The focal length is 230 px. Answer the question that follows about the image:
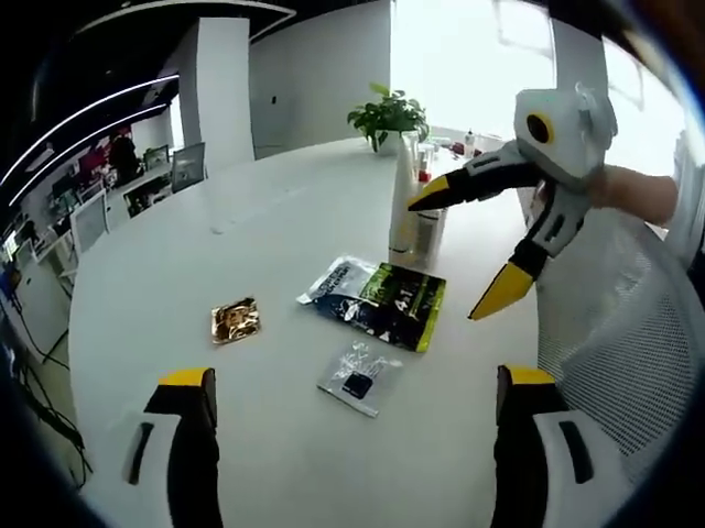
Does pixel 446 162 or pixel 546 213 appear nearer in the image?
pixel 546 213

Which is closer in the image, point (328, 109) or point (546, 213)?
point (546, 213)

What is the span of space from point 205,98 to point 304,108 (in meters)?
1.34

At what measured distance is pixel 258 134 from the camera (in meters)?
3.11

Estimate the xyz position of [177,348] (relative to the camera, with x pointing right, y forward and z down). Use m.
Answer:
(-0.219, 0.208, 0.103)

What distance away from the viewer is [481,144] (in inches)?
54.16

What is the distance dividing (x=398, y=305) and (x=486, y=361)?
0.12 m

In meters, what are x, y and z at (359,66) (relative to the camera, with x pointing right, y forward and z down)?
(0.027, 1.965, -2.273)

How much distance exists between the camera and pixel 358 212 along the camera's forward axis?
480 mm

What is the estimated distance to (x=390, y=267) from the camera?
1.057ft

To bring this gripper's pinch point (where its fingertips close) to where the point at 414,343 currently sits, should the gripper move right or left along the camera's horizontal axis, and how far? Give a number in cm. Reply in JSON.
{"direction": "right", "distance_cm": 6.3}

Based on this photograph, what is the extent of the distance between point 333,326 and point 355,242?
0.17 m

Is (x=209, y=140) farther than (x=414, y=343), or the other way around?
(x=209, y=140)

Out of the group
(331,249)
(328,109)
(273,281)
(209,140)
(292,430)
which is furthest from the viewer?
(328,109)

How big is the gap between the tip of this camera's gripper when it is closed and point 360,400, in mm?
92

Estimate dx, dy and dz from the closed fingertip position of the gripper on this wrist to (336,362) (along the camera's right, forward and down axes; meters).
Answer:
(-0.018, 0.090, 0.047)

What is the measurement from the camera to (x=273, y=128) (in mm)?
2931

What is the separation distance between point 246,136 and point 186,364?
123.74 inches

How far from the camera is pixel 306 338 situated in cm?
23.7

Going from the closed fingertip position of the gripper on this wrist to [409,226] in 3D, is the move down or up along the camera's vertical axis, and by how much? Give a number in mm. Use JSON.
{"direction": "up", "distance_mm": 99}

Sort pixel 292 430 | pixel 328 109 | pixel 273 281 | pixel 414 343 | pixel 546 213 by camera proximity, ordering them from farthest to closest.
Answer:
pixel 328 109 → pixel 273 281 → pixel 414 343 → pixel 292 430 → pixel 546 213

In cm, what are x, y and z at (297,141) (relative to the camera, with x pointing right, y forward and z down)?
(-83.9, 289.7, -173.4)

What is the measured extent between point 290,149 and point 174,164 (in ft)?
6.02

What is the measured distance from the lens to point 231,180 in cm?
75.6

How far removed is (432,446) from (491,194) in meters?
0.23

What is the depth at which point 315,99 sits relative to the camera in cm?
242.7

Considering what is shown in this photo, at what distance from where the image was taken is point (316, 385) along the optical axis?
0.635 ft
